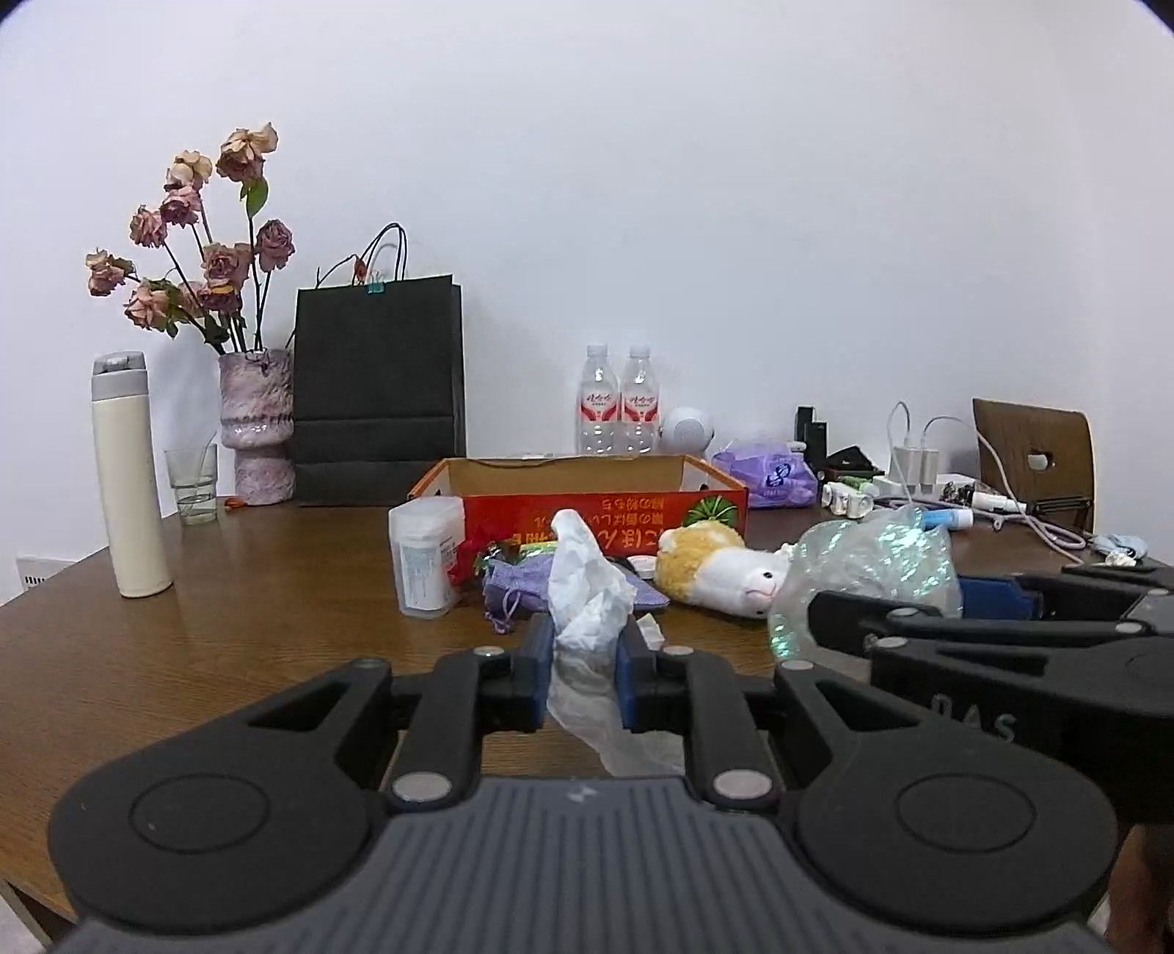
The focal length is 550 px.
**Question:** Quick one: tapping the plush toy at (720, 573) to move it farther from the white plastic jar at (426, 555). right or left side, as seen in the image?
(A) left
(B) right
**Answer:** (A)

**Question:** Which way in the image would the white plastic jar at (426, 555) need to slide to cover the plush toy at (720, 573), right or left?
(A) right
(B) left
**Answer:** (A)

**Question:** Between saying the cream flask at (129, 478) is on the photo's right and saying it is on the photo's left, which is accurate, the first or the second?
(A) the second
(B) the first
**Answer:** (A)

